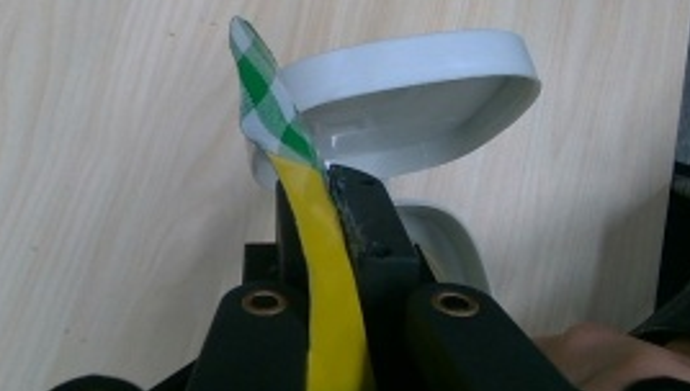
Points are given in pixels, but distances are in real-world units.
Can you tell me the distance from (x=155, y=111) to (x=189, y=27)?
5.3cm

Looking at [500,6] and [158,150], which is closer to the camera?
[158,150]

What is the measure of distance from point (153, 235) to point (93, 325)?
0.172ft

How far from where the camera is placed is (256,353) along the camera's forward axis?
63mm

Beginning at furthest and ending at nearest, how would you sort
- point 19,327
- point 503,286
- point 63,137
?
point 503,286
point 63,137
point 19,327

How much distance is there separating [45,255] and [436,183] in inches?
8.13

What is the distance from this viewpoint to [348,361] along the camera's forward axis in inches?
2.89

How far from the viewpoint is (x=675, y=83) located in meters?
0.346

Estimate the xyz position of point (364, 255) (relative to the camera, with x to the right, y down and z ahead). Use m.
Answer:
(0.003, 0.009, 0.083)

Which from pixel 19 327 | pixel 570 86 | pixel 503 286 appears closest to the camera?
pixel 19 327

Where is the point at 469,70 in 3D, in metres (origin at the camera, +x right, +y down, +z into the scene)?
(0.027, -0.027, 0.126)

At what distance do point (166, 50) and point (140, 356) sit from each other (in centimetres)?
16.2

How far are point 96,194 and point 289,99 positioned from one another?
211mm

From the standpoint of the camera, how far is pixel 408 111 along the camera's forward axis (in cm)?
16.2

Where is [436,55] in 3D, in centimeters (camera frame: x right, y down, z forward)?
(2.0, -3.1, 12.4)

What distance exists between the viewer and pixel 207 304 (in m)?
0.275

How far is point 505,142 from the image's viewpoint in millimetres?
320

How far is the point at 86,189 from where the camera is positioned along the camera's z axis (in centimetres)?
27.5

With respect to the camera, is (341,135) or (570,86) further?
(570,86)

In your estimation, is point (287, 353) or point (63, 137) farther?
point (63, 137)

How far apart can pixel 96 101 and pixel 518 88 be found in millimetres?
225

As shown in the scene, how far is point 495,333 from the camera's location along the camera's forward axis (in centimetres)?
6.9

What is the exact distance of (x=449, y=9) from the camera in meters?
0.330
